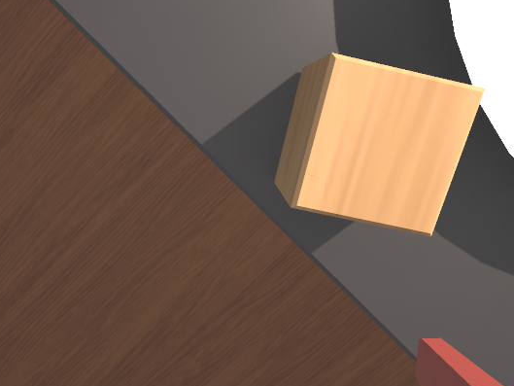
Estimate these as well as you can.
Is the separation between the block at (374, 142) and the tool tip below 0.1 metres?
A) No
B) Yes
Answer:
B
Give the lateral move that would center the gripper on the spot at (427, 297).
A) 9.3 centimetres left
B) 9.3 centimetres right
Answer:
B
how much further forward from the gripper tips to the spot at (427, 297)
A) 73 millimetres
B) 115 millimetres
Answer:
A
